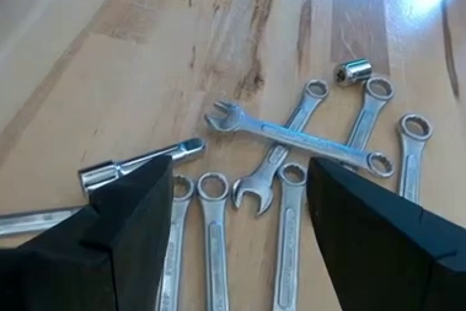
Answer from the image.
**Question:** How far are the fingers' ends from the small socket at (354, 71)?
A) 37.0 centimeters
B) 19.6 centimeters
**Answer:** B) 19.6 centimeters

